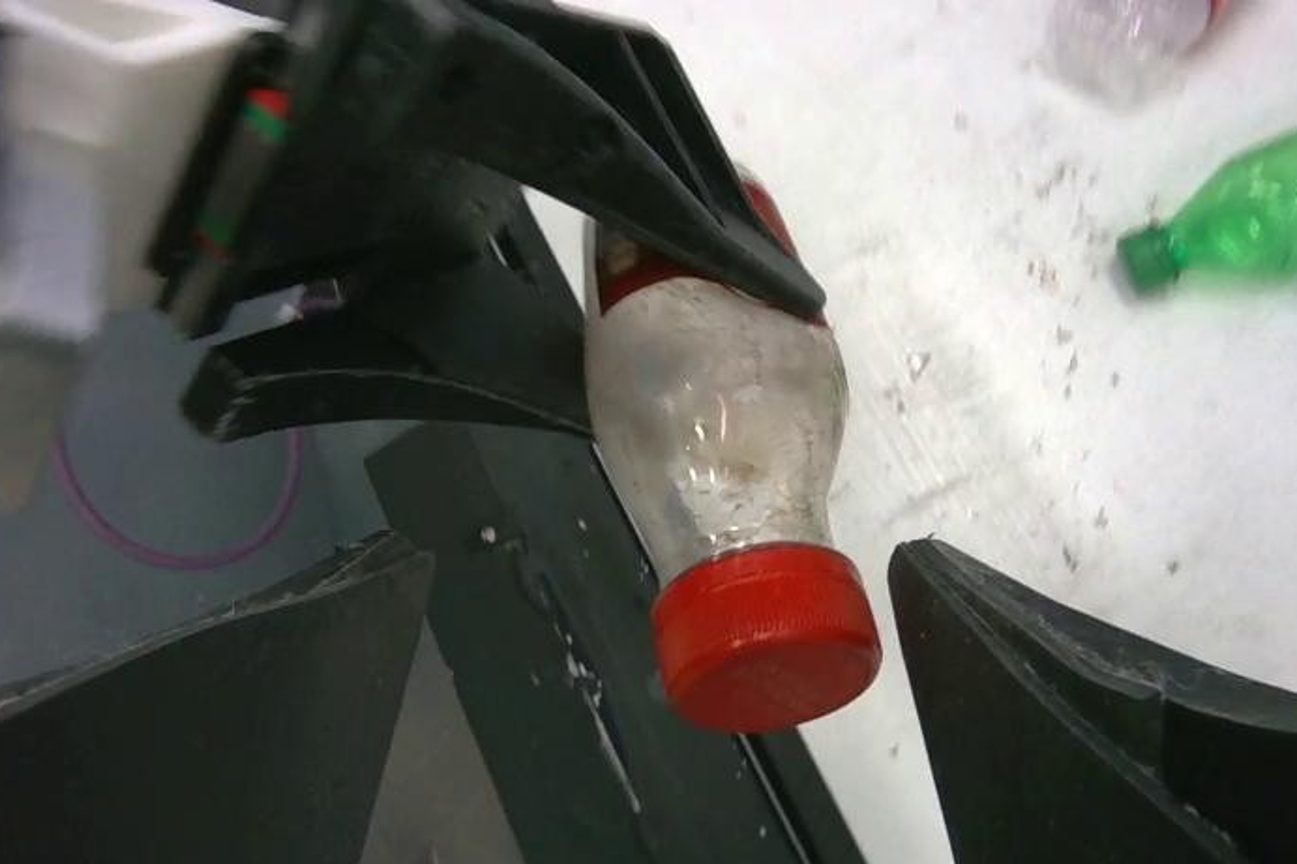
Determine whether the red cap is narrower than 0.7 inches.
no
